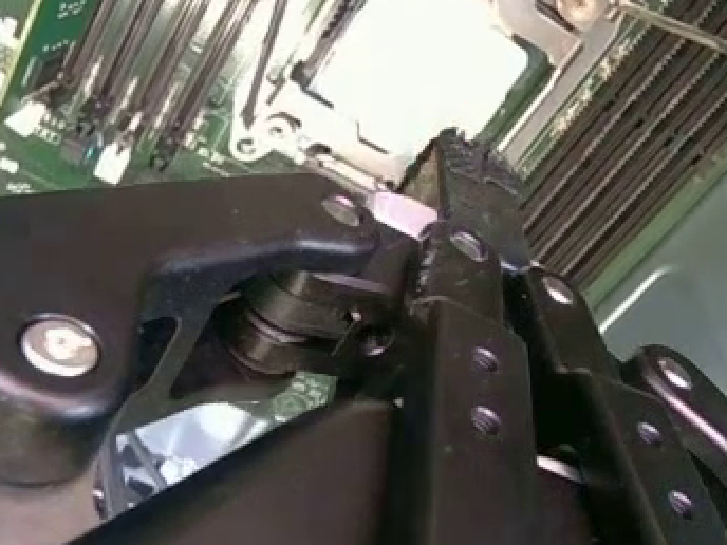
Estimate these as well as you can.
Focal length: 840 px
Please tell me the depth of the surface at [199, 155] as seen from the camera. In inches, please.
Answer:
9in
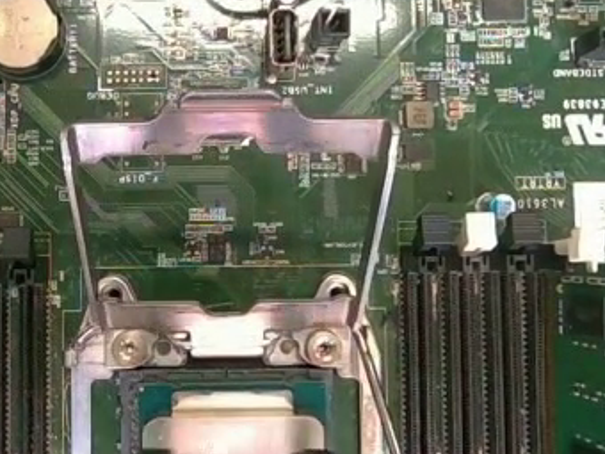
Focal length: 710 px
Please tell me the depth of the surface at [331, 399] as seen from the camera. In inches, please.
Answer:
7in
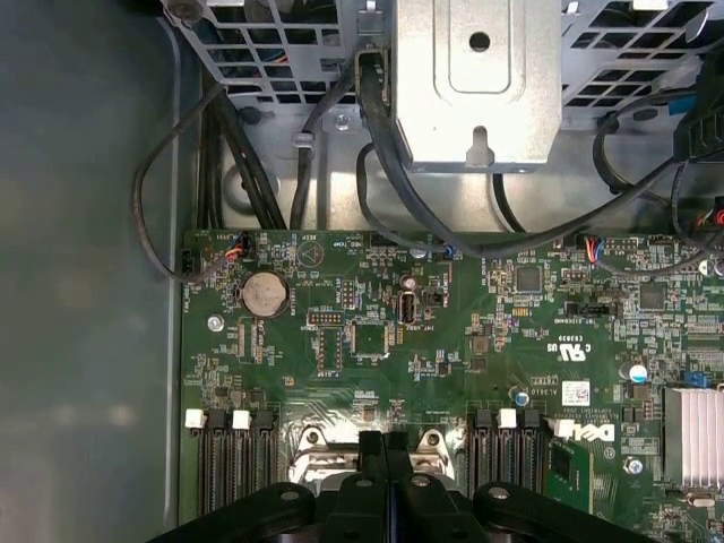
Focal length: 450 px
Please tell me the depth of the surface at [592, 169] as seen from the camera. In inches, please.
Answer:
9in
